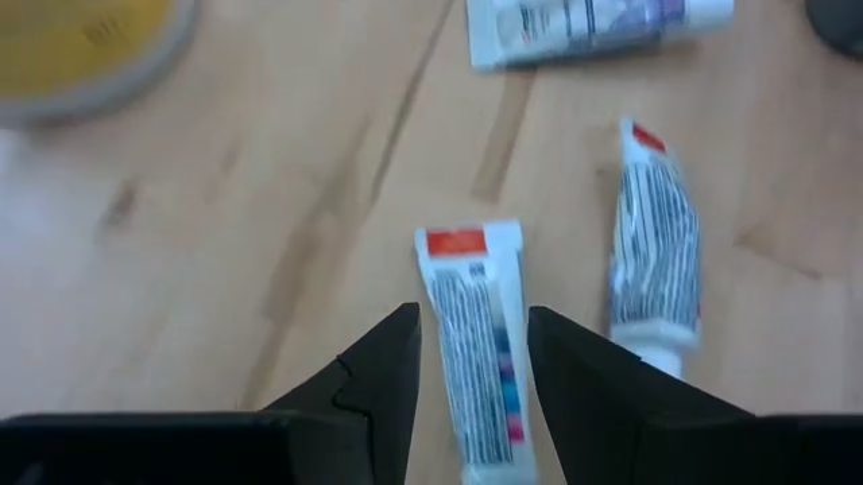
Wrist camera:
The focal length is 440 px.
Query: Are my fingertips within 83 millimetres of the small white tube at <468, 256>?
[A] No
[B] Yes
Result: [B]
